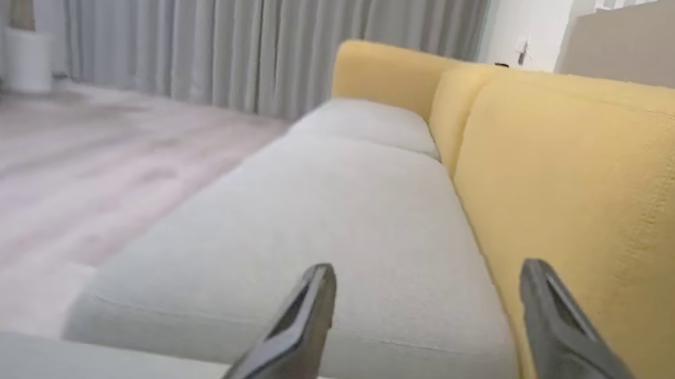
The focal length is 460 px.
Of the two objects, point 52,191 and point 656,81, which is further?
point 52,191

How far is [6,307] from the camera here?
3.493ft

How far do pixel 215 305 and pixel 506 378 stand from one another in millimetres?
365

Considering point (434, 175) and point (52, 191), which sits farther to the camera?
point (52, 191)

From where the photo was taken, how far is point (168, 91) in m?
3.737

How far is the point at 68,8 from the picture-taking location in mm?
3659

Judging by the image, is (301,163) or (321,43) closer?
(301,163)

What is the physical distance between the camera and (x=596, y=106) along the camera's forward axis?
1.946 feet

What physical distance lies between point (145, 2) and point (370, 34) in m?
1.573

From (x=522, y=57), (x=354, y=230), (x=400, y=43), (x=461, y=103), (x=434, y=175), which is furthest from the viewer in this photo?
(x=400, y=43)

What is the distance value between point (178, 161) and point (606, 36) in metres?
1.798

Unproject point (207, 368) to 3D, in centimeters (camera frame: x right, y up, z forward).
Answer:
(-11.7, -16.3, 42.4)

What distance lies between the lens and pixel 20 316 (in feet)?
3.404

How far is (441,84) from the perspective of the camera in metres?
2.429

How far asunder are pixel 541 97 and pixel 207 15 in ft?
10.464

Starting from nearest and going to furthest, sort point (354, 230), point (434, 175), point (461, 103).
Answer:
1. point (354, 230)
2. point (434, 175)
3. point (461, 103)

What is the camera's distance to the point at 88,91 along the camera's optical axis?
345.7 centimetres

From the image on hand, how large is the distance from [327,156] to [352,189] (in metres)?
0.274

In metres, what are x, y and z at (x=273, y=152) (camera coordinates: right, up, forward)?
(-0.155, 0.089, 1.217)

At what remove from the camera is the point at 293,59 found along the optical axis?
357.7 centimetres

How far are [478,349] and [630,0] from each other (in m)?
1.453

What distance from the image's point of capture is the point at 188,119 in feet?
10.248

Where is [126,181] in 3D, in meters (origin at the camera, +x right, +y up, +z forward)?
(-0.784, 0.022, 1.899)
